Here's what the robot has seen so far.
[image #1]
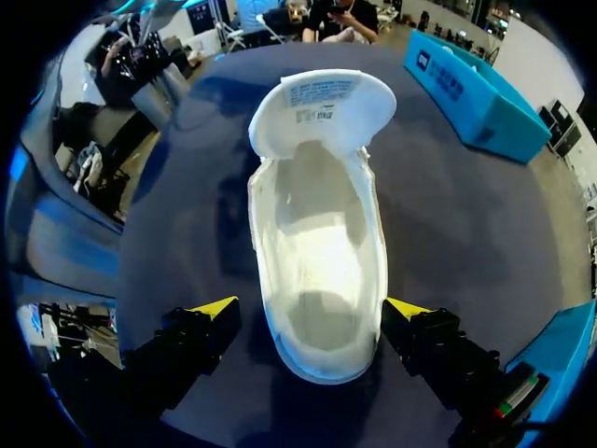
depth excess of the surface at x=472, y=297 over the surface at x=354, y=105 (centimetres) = 9.1
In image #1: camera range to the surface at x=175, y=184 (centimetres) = 25.5
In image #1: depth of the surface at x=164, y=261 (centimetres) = 21.2
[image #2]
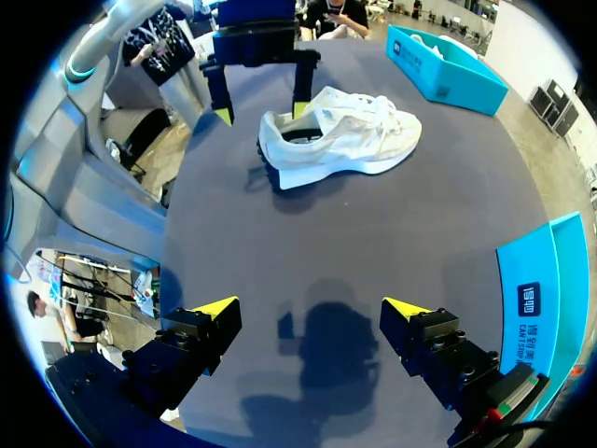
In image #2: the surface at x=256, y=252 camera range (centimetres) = 29.1
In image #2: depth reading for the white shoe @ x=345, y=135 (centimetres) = 24.2
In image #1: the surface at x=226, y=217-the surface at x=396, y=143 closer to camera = surface at x=226, y=217
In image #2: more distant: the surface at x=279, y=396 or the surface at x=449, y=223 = surface at x=449, y=223
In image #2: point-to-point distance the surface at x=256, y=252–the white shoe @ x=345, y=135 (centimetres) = 21.3
